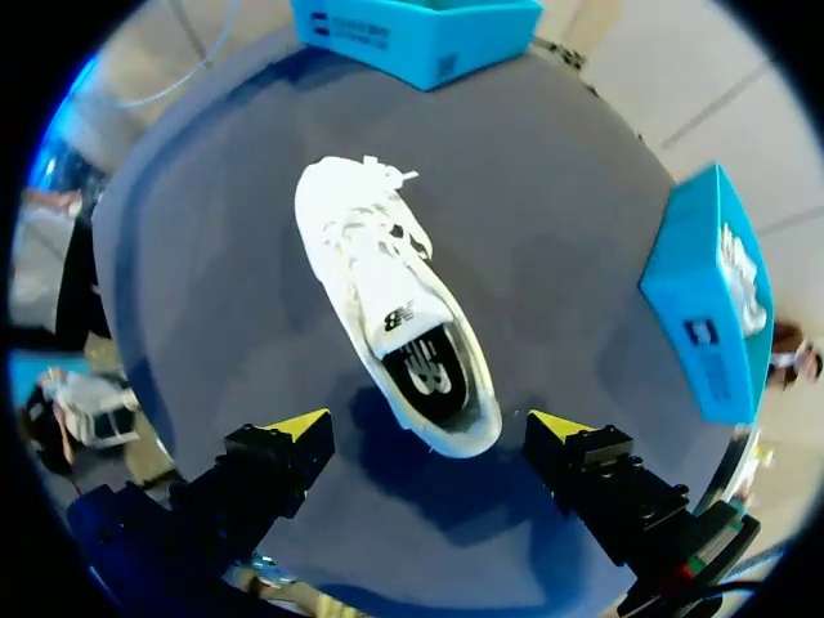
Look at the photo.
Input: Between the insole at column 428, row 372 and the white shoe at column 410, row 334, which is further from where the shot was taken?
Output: insole
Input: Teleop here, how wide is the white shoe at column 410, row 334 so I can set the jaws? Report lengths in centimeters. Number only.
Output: 7.0
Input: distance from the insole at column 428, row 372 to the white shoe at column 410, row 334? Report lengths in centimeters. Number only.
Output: 7.2
